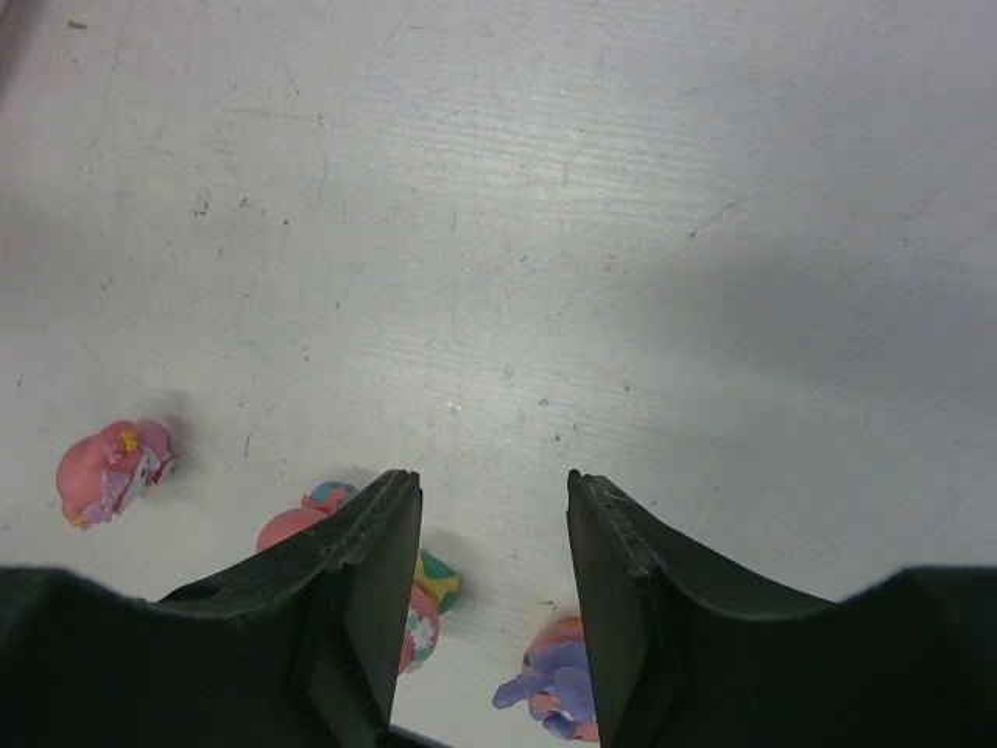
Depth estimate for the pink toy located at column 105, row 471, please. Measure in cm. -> roughly 30cm
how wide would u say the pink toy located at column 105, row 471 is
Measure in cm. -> roughly 4cm
